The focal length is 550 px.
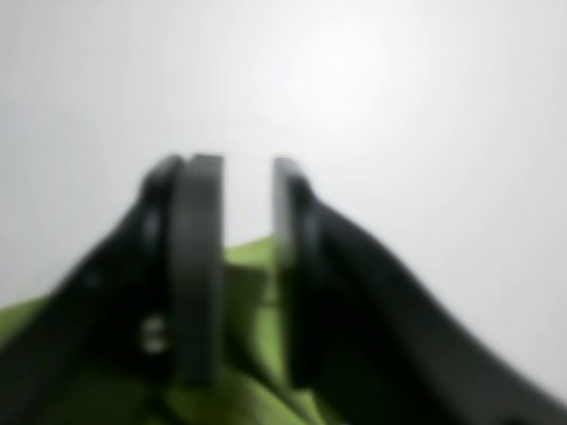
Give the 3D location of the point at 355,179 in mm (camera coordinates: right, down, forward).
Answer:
(23, -11, 185)

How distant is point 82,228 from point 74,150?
25 millimetres

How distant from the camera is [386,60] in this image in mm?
191

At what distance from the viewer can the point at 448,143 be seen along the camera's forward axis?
7.53 inches

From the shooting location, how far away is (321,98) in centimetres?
18.6

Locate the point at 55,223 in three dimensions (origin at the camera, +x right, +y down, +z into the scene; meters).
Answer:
(-0.072, 0.004, 0.169)

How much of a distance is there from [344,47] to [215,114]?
0.049 m

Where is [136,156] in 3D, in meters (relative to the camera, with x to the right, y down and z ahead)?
(-0.047, -0.018, 0.175)

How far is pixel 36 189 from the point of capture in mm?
169

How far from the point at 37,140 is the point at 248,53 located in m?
0.073

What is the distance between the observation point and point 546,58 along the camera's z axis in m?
0.199

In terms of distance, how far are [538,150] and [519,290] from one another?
1.91 inches

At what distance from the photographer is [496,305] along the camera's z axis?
18.8 cm

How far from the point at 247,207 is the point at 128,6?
0.076 m

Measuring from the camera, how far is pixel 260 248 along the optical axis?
0.172 meters

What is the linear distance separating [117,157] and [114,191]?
0.036ft

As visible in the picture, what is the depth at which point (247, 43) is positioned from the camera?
0.184 meters

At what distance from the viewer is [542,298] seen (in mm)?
191
